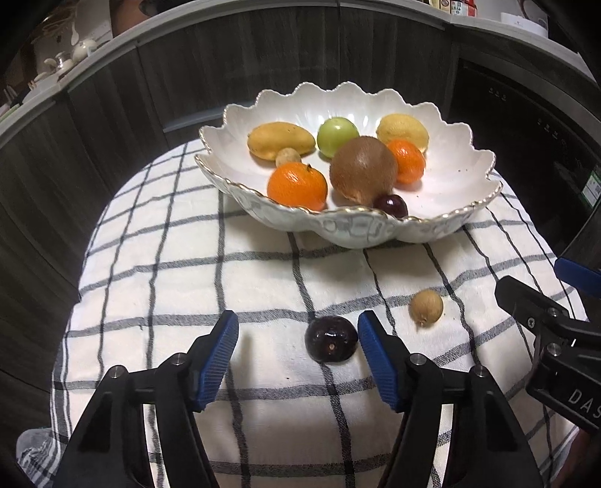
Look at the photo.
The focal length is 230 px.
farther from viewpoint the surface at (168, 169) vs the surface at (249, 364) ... surface at (168, 169)
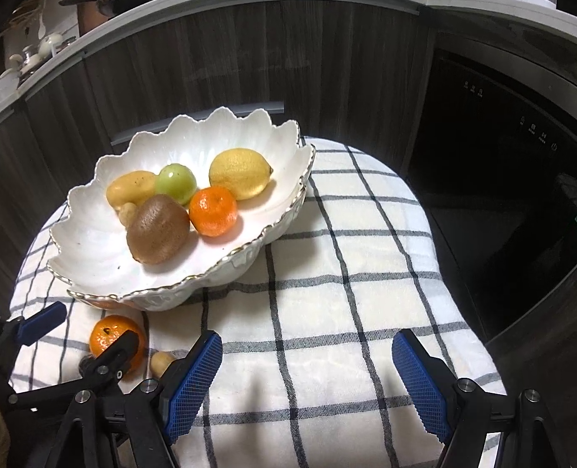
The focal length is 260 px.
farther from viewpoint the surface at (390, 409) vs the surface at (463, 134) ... surface at (463, 134)
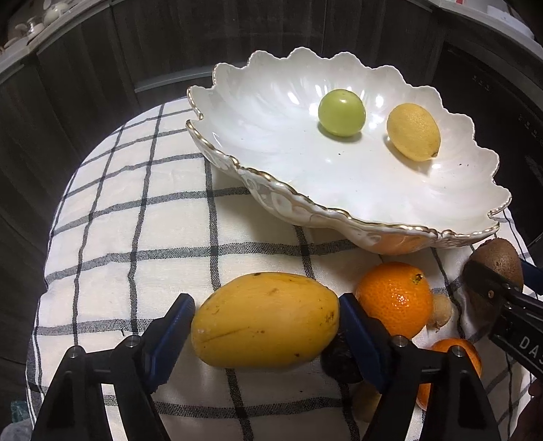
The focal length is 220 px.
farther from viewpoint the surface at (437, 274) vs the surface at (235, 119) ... surface at (235, 119)
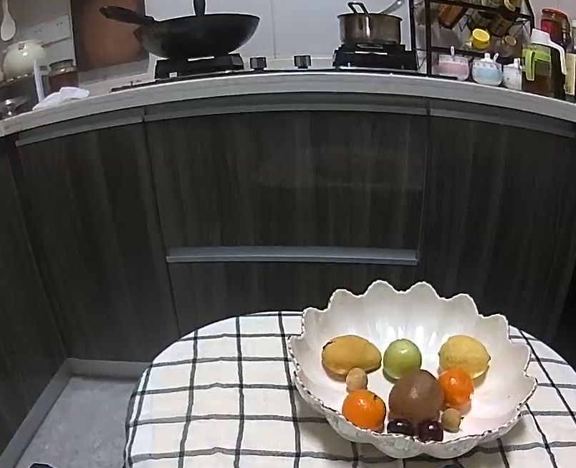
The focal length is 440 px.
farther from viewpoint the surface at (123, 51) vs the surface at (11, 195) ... surface at (123, 51)
